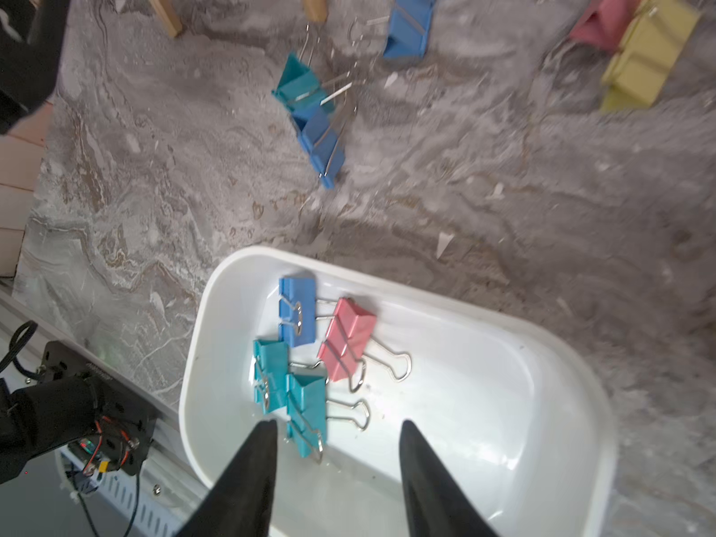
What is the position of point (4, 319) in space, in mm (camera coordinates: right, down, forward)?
(-517, 70, 404)

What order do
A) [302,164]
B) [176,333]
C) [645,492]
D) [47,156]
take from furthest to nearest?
[47,156] → [176,333] → [302,164] → [645,492]

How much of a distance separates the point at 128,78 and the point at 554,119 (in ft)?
1.50

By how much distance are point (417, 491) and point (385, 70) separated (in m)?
0.27

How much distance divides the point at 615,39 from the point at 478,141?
0.09 m

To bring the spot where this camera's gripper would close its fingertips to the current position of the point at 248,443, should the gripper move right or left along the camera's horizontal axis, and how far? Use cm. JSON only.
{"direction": "left", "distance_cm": 2.0}

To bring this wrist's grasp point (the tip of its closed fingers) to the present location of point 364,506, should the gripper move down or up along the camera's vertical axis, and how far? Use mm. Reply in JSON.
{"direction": "down", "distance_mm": 108}

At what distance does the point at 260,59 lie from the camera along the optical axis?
28.9cm

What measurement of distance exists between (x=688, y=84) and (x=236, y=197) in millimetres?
336

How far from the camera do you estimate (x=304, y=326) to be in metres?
0.24

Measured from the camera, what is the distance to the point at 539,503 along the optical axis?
0.18 m

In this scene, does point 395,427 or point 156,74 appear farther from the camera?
point 156,74

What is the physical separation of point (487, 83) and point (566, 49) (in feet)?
0.16

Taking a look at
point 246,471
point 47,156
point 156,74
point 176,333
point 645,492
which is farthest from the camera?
point 47,156

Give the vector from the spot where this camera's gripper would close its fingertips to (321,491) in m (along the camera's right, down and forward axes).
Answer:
(-0.021, 0.102, 0.124)

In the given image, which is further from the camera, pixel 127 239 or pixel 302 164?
pixel 127 239

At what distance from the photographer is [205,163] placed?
0.30m

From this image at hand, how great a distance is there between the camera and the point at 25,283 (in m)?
0.39

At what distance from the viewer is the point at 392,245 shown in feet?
0.79

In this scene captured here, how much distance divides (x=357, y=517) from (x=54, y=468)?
1.325ft

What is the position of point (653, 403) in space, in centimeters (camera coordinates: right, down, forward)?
(17.4, 7.4, 19.2)

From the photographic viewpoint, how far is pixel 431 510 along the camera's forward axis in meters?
0.07

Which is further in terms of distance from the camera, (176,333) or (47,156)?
(47,156)

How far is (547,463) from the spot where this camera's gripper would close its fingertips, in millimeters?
154

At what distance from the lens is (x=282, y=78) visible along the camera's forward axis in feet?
0.73

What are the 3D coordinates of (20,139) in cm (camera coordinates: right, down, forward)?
(-53.1, -19.0, 43.3)

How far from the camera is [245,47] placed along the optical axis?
0.971 feet
